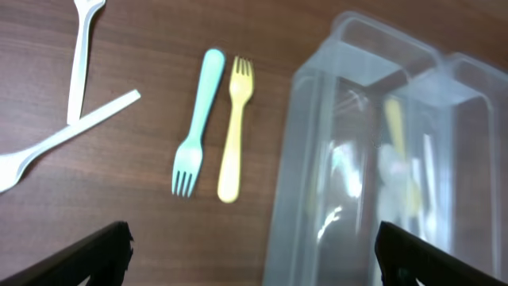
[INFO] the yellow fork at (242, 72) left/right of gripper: left
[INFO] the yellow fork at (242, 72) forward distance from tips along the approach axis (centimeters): 23
